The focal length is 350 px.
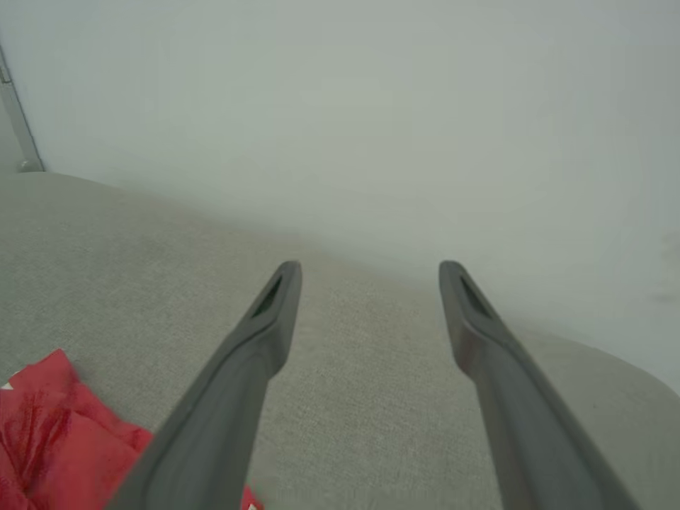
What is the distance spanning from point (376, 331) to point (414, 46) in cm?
39.7

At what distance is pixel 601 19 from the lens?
379mm

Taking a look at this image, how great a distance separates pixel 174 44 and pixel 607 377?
2.755ft

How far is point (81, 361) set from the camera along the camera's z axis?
1.051 feet

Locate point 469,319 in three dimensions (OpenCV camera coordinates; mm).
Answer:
(31, 15, 81)

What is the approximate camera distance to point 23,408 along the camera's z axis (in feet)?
0.756

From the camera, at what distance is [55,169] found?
944mm

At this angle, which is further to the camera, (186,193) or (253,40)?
(186,193)

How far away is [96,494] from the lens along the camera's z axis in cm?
22.0

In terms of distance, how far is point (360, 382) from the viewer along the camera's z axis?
1.088 feet

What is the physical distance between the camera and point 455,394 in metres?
0.333

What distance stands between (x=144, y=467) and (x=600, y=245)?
627mm

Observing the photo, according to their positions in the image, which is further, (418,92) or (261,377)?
(418,92)

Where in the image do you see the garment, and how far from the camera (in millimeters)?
(35, 440), 226 millimeters

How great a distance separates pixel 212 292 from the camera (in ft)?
1.352

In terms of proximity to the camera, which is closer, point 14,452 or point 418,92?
point 14,452

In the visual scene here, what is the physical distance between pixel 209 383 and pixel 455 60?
526mm

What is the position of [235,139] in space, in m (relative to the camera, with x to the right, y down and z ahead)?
(-0.197, -0.220, 0.664)
